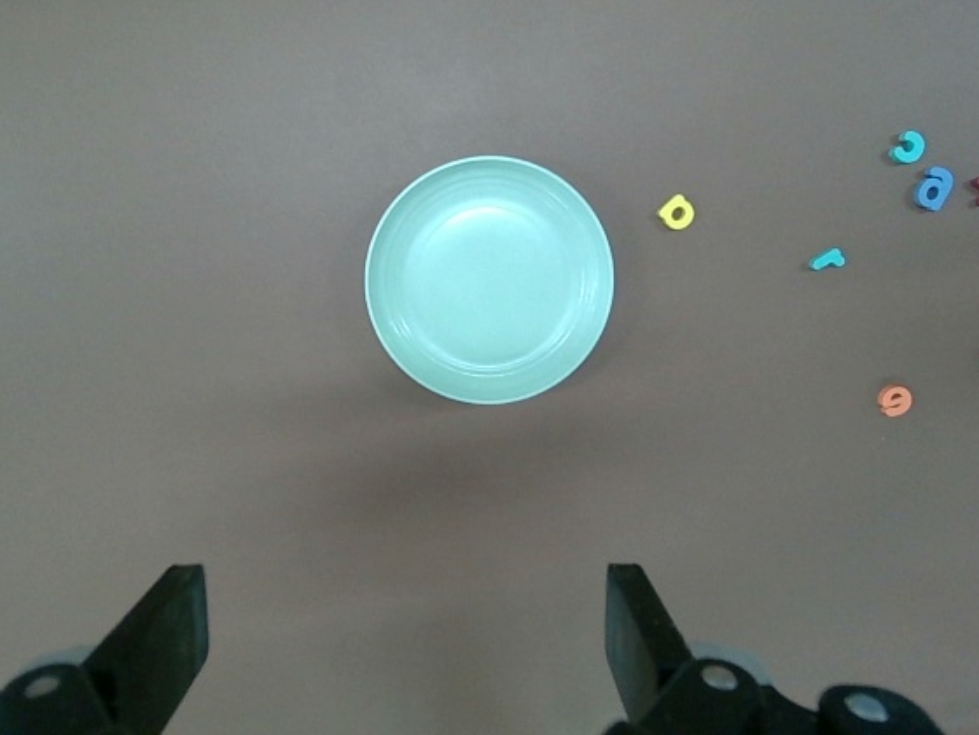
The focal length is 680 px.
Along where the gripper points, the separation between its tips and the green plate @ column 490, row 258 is 15.6 inches.
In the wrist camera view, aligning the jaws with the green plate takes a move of 1.6 inches right and 3.2 inches up.
